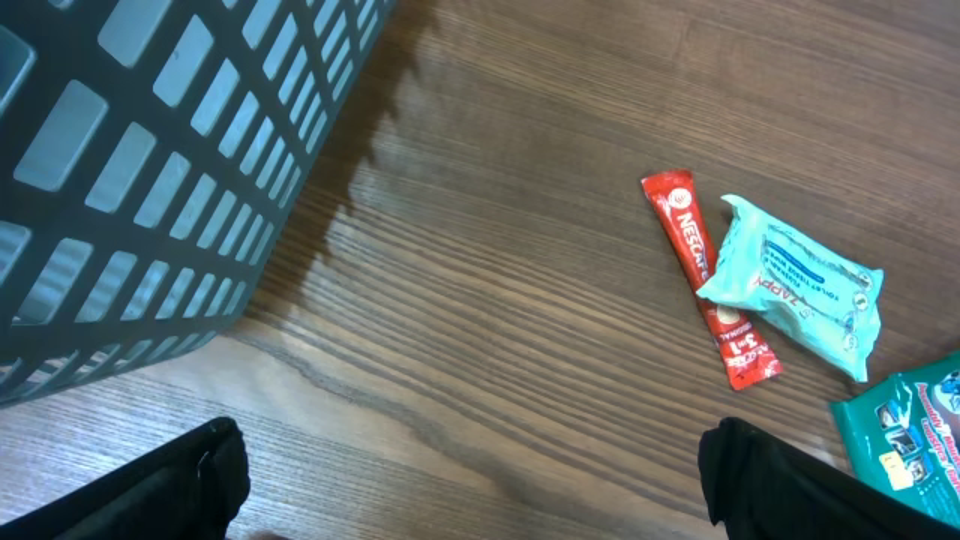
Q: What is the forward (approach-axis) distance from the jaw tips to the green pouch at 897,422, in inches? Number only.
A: 7
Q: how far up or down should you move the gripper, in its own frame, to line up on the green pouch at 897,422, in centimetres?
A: 15 down
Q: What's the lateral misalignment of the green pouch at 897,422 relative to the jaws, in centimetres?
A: 27 right
